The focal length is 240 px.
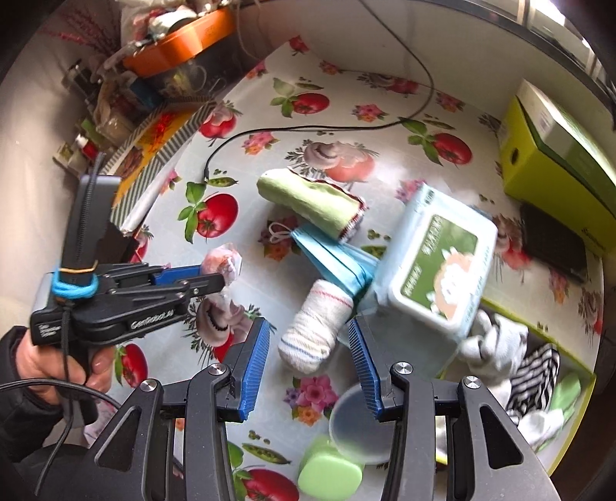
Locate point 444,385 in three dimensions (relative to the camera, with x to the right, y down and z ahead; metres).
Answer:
(0.051, 0.046, 0.069)

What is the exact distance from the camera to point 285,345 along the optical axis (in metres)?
0.188

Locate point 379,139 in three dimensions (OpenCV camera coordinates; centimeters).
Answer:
(10.3, -17.5, 29.6)

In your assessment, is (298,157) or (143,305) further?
(298,157)

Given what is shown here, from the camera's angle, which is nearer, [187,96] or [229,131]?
[229,131]

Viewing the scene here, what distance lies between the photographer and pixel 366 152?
0.953 feet

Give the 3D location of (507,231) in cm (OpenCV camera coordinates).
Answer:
(25.5, -3.8, 22.0)

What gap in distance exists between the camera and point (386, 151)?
0.942ft

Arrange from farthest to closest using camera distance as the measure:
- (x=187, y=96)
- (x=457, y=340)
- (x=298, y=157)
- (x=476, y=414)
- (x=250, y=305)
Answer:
1. (x=187, y=96)
2. (x=298, y=157)
3. (x=250, y=305)
4. (x=457, y=340)
5. (x=476, y=414)

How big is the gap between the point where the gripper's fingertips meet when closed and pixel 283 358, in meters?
0.076

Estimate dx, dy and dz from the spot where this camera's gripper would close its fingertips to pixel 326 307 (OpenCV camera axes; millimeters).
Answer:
(15, 1, 64)

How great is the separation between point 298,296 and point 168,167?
0.368 meters

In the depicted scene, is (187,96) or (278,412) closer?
(278,412)

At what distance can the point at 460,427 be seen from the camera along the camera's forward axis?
0.051 metres

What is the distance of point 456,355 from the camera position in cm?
15.7

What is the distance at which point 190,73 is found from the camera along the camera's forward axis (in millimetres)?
353

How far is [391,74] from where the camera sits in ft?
1.088

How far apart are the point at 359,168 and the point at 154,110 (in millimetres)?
581

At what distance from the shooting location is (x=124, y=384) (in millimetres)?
241

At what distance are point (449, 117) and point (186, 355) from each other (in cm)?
53.2

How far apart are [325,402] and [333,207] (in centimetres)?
19.0

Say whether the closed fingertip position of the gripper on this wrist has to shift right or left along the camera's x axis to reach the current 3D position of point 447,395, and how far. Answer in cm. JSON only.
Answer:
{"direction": "right", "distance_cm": 4.9}

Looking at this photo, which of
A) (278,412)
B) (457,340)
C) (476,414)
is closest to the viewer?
(476,414)

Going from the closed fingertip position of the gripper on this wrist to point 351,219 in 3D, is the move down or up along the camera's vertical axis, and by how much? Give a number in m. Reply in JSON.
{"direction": "up", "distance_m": 0.075}

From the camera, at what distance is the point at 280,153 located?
31.5 centimetres

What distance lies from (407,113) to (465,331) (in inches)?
13.41

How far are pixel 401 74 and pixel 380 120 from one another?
15.4cm
